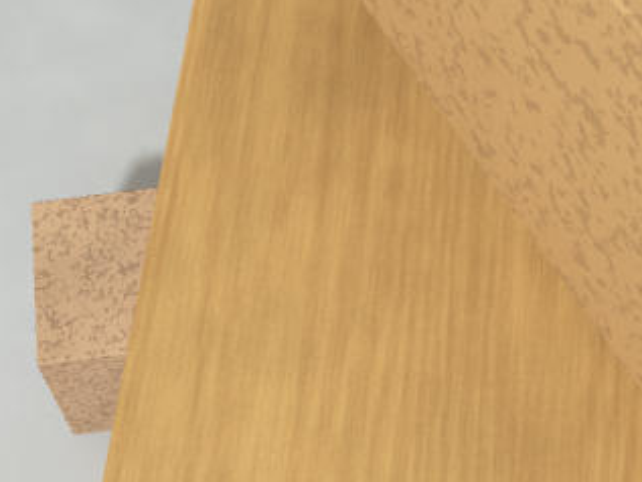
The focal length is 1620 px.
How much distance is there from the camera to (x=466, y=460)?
0.302 m

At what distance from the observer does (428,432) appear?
305 mm

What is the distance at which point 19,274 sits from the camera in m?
0.850

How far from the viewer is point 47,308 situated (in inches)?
29.08

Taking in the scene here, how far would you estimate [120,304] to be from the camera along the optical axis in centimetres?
73.8

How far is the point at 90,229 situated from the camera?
0.755 metres

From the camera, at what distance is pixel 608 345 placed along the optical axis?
12.25 inches

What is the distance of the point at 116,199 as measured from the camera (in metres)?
0.762

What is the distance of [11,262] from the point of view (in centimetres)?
85.4

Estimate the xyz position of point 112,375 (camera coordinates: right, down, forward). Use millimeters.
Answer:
(-94, 61, 749)
